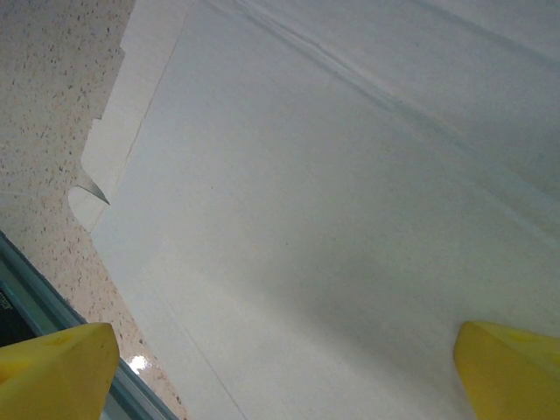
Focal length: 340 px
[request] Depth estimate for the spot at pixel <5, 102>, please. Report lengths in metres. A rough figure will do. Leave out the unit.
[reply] 0.31
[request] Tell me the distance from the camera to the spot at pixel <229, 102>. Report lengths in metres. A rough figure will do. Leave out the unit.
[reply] 0.15
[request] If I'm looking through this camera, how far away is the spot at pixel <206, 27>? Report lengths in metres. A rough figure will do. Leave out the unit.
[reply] 0.15
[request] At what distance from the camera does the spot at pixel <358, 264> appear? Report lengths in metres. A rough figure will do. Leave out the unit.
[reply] 0.11
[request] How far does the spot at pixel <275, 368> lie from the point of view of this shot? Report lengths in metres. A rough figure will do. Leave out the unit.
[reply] 0.13
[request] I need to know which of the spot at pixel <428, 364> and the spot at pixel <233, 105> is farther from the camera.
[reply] spot at pixel <233, 105>
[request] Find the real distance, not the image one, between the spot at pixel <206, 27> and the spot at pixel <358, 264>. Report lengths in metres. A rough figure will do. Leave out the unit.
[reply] 0.12
